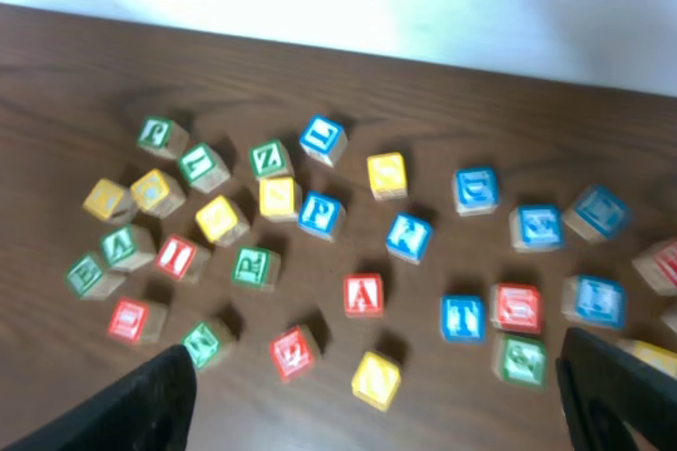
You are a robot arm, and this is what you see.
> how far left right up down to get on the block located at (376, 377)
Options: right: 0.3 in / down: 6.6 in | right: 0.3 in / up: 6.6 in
right: 0.3 in / down: 6.6 in
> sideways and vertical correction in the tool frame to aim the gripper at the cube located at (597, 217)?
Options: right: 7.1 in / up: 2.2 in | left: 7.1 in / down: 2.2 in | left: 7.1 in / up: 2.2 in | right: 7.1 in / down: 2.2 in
right: 7.1 in / down: 2.2 in
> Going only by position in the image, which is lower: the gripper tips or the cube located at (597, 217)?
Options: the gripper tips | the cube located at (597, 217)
the gripper tips
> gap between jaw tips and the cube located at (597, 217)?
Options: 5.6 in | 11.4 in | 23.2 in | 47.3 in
11.4 in
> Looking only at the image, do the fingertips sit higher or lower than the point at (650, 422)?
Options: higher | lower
higher
